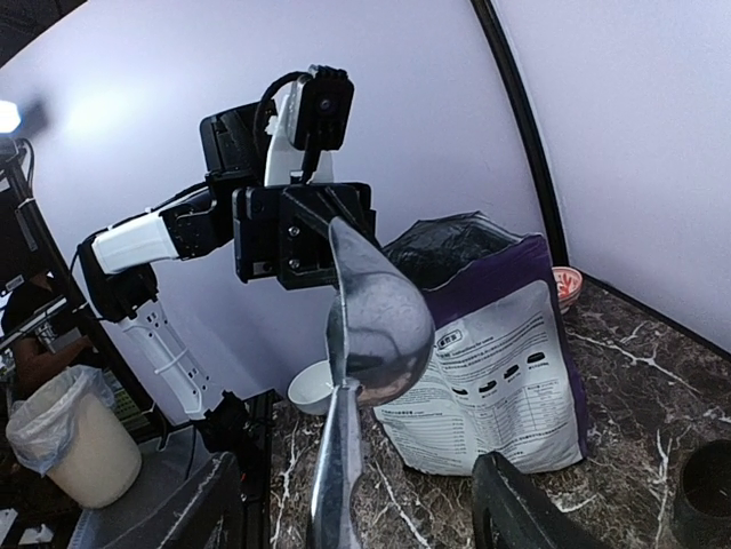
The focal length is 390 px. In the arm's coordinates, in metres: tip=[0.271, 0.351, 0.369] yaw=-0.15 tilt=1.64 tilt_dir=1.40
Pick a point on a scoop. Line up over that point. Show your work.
Scoop: pixel (379, 334)
Spot straight below the gripper: (356, 474)
Gap right in the picture ≈ 0.013 m
Gap up in the picture ≈ 0.045 m
Picture right, in the arm's axes = (cos(yaw), sin(yaw)) = (cos(-0.15), sin(-0.15)) = (0.989, -0.149)
Picture up, in the arm's axes = (-sin(yaw), cos(yaw)) = (0.149, 0.989)
Move = gap right * picture right + gap up * picture up = 0.013 * (0.989, -0.149) + 0.045 * (0.149, 0.989) = (0.020, 0.043) m
Target = tip + move = (0.271, 0.351) + (0.020, 0.043) = (0.291, 0.394) m
Distance to move = sqrt(0.020^2 + 0.043^2) = 0.047 m
Lined up before the move (within 0.02 m)? 0.047 >= 0.02, so no
